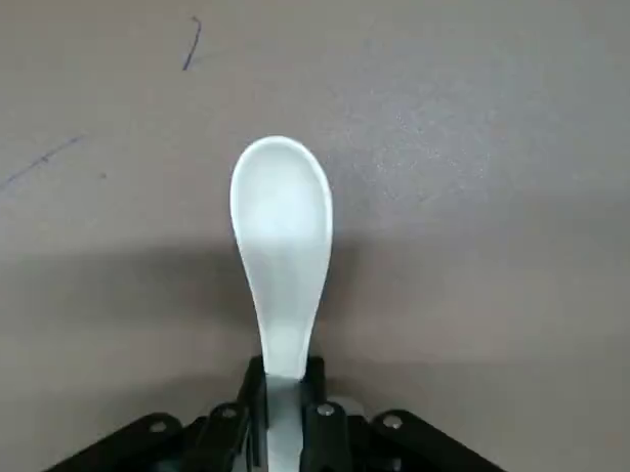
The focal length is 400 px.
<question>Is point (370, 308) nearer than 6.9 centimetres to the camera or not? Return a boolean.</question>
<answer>false</answer>
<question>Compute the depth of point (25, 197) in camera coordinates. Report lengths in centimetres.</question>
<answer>Looks like 15.4 centimetres.</answer>
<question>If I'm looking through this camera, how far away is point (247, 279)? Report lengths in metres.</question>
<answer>Around 0.153 metres.</answer>
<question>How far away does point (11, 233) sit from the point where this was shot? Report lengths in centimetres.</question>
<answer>It's roughly 15.5 centimetres from the lens.</answer>
